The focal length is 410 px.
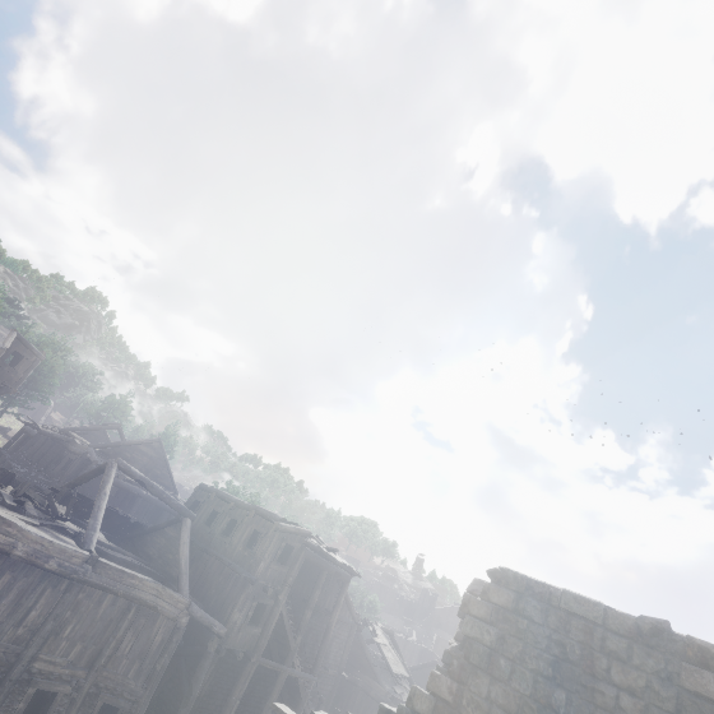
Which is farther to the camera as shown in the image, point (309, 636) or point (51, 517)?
point (309, 636)

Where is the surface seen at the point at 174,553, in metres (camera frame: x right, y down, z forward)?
(-8.82, 9.47, 19.61)

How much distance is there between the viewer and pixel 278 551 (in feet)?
68.1

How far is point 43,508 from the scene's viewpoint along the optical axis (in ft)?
56.5

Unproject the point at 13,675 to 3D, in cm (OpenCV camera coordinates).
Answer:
(-1070, 990, 1266)

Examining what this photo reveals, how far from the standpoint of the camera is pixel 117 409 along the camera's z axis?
55721 mm

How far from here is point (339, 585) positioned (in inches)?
1055

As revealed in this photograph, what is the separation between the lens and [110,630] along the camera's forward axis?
48.5 ft

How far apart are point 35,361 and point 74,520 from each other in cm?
1439

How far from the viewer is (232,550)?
21503mm

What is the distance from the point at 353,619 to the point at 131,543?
15233 millimetres

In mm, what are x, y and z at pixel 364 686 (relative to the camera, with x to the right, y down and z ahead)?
(433, 22345, 28015)

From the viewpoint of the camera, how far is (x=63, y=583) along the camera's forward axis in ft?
45.5

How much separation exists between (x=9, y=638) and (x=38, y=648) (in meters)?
0.96

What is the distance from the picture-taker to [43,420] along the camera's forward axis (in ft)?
206

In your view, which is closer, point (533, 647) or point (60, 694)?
point (533, 647)

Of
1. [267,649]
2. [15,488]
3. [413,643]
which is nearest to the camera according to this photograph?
[15,488]

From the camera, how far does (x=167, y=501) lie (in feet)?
67.9

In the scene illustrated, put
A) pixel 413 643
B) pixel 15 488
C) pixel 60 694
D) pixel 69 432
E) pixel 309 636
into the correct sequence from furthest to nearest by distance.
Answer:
pixel 413 643 → pixel 69 432 → pixel 309 636 → pixel 15 488 → pixel 60 694

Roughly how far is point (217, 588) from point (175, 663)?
518cm

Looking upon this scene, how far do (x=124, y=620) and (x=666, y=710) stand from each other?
1638 centimetres

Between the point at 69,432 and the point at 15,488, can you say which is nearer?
the point at 15,488

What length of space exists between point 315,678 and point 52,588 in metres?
15.0
